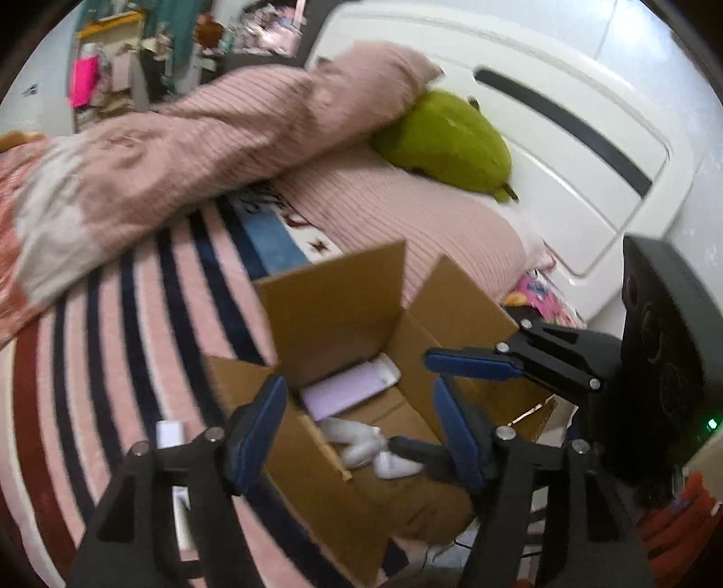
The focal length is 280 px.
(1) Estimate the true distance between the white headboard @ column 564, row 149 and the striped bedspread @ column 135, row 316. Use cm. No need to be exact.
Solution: 86 centimetres
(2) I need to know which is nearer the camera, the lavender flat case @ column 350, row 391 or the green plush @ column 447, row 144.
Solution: The lavender flat case
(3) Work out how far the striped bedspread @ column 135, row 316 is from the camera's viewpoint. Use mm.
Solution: 281 millimetres
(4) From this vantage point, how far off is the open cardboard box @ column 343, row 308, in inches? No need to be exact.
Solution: 9 inches
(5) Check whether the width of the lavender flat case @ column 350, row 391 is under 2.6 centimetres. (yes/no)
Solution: No
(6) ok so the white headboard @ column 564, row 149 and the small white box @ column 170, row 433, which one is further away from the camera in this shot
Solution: The white headboard
